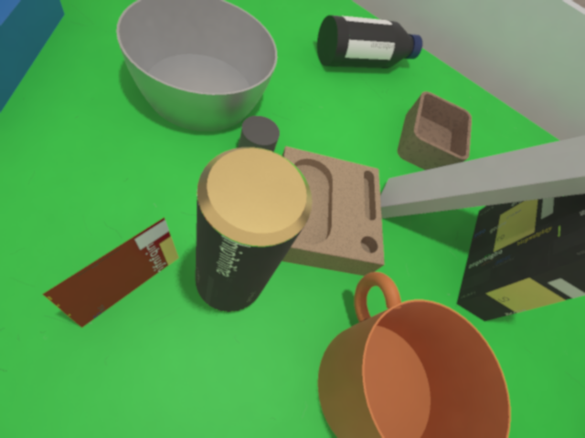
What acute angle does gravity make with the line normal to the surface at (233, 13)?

Approximately 85°.

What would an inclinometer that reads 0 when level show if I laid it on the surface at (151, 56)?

Approximately 70°.

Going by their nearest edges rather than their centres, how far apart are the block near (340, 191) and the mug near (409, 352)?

Approximately 1.8 centimeters.

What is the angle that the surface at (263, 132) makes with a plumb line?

Approximately 90°.

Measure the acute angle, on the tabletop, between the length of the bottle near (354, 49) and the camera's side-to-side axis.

Approximately 16°.

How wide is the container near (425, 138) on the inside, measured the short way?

Approximately 5.9 centimeters.

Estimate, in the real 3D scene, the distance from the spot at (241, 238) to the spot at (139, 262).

Approximately 12.4 centimeters.

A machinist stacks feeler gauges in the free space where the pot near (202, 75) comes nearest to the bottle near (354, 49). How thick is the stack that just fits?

Approximately 9.4 centimeters.

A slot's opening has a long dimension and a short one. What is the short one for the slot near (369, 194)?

Approximately 1.1 centimeters.

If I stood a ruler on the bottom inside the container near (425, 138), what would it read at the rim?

Approximately 3.1 centimeters.

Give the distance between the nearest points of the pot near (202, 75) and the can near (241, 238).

Approximately 11.0 centimeters.

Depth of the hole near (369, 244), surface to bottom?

Approximately 1.4 centimeters.

